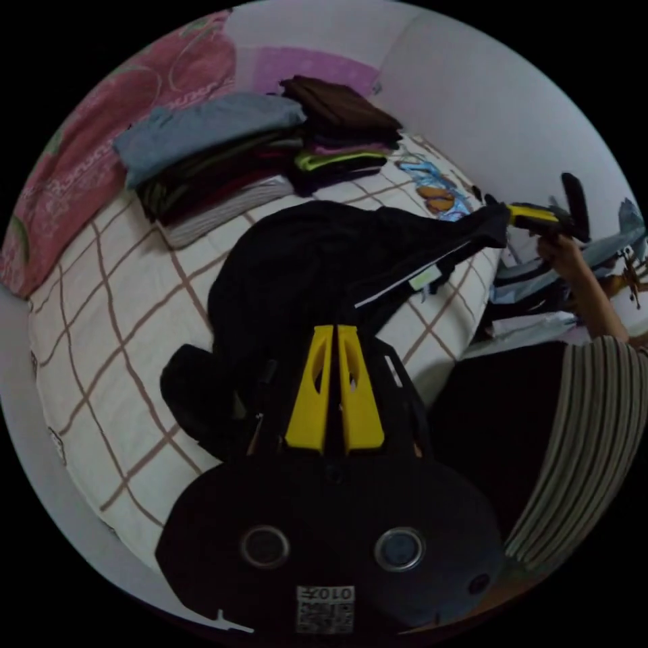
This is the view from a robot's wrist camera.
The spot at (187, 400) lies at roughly 9.1 inches from the camera.
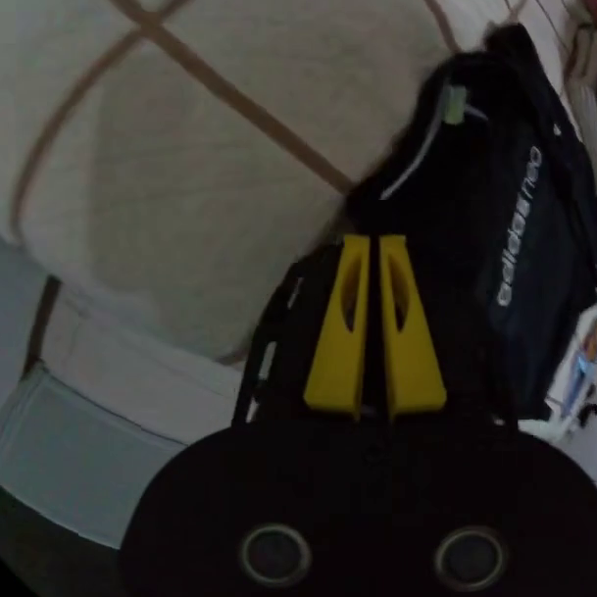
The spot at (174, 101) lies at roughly 5.1 inches from the camera.
